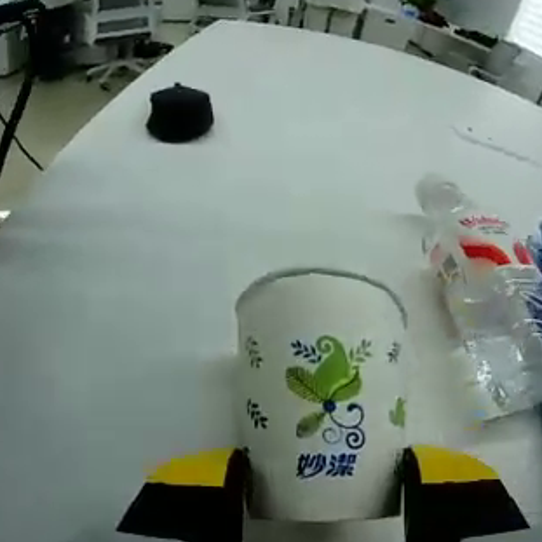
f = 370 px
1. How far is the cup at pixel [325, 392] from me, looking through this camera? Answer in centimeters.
~10.1 centimeters
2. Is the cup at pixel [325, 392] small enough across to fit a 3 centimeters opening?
no
